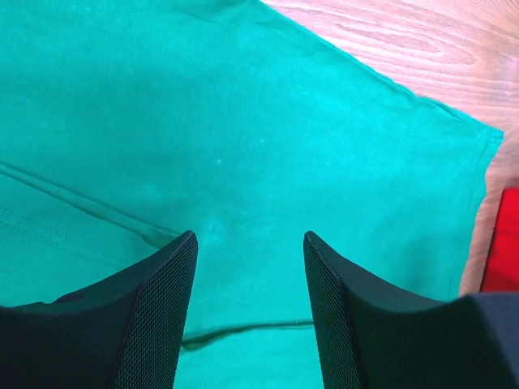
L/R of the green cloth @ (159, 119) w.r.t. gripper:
left
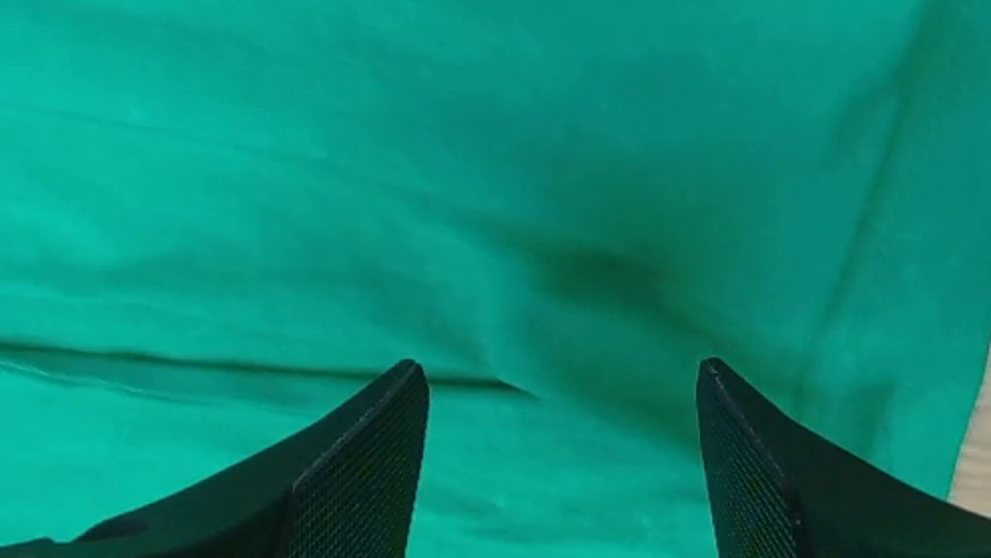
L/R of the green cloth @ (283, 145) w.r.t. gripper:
left
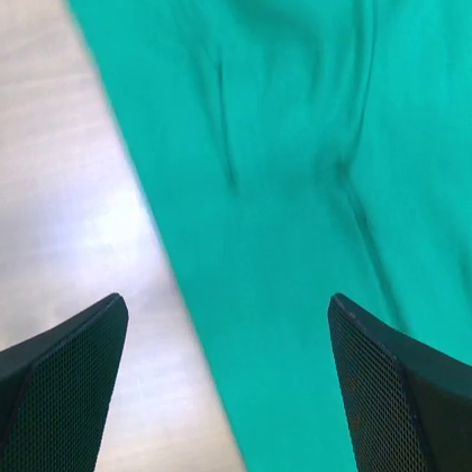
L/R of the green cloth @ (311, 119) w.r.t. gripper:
right
